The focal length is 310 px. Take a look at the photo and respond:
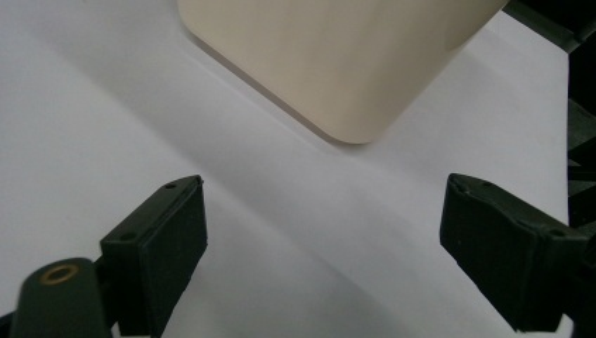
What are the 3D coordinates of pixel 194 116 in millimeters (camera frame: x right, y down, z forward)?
(-47, -24, 140)

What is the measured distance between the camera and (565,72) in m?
0.327

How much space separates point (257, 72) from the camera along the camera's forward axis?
5.92 inches

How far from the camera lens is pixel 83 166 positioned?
112 millimetres

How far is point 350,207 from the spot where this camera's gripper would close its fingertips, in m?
0.035

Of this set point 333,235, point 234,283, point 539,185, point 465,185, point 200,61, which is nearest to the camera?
point 465,185

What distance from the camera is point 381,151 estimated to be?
168 millimetres

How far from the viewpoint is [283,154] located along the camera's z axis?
14.5 centimetres

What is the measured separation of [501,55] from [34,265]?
1.217 ft

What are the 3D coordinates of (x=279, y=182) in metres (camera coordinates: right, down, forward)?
(-0.008, 0.006, 0.136)

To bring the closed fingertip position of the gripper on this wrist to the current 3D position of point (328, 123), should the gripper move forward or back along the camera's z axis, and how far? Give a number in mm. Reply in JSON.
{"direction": "forward", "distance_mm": 33}

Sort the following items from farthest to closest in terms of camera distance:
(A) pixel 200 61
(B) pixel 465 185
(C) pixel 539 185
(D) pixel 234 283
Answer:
(C) pixel 539 185 → (A) pixel 200 61 → (D) pixel 234 283 → (B) pixel 465 185

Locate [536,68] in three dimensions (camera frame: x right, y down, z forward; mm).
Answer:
(242, -102, 307)

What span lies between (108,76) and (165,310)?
0.115 m

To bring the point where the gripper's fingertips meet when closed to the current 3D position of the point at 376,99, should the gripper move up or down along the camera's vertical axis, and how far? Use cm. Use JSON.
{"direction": "up", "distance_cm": 3.5}

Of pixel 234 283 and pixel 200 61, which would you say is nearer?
pixel 234 283

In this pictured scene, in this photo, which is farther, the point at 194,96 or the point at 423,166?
the point at 423,166

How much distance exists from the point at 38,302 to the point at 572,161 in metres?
1.511

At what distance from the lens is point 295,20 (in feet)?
0.385

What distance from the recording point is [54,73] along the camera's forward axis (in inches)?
5.06

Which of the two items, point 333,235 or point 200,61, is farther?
point 200,61

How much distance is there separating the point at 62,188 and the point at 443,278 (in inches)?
6.18

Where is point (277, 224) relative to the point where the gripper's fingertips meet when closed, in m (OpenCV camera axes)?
(-0.017, 0.016, 0.012)

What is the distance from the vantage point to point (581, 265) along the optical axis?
62mm

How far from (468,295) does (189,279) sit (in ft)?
0.401

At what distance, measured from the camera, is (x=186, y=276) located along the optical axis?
0.079 m

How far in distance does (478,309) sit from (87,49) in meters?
0.213
